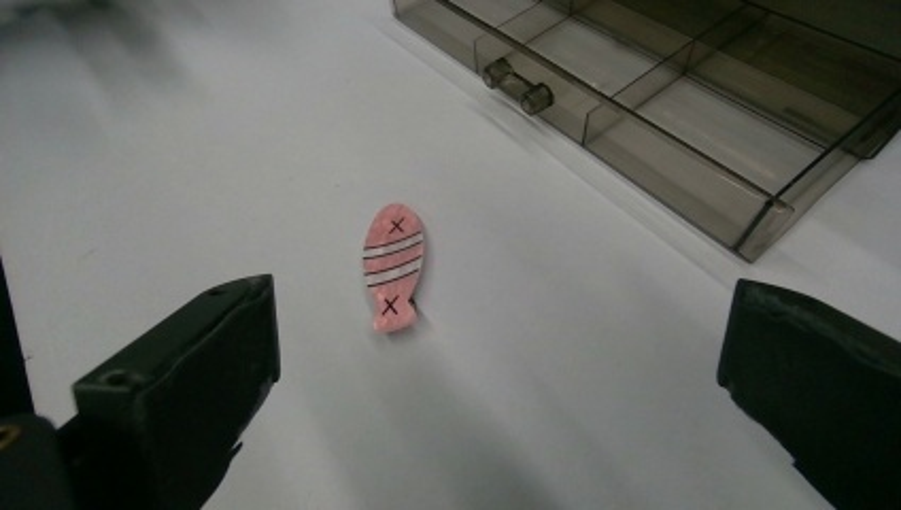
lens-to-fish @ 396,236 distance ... 178mm
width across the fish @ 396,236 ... 22mm
